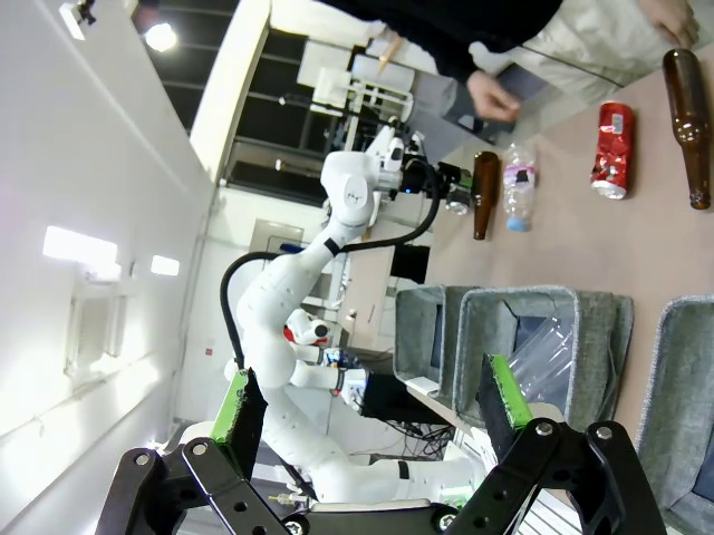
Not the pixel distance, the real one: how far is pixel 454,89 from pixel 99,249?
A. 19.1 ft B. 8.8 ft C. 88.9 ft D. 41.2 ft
B
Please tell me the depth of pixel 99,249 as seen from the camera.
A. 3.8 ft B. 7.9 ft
B
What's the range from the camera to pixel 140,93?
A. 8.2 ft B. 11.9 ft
A
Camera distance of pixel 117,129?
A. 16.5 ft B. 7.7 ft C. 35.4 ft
B
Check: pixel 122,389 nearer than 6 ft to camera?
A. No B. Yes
A
